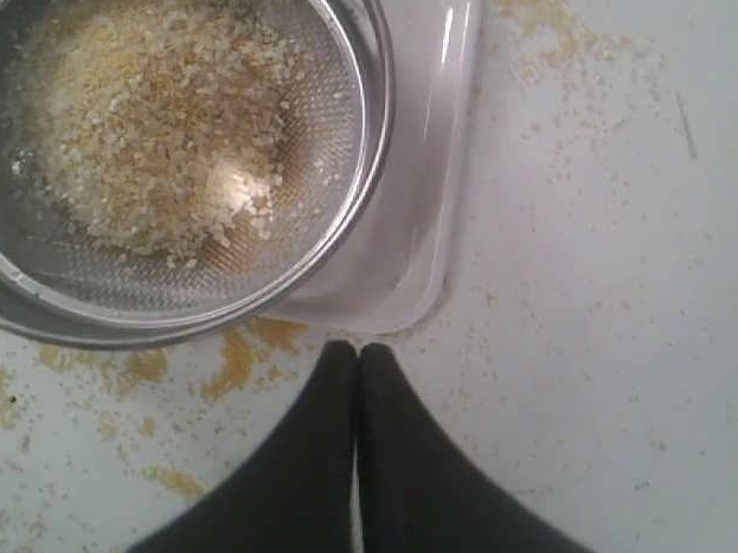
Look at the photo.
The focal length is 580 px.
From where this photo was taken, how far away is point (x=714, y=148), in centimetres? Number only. 31.5
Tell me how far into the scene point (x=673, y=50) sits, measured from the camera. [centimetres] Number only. 31.7
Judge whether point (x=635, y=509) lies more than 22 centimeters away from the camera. Yes.
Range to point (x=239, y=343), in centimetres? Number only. 28.5
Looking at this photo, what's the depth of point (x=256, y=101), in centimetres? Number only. 27.2
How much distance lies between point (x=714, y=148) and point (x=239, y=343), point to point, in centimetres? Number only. 26.9
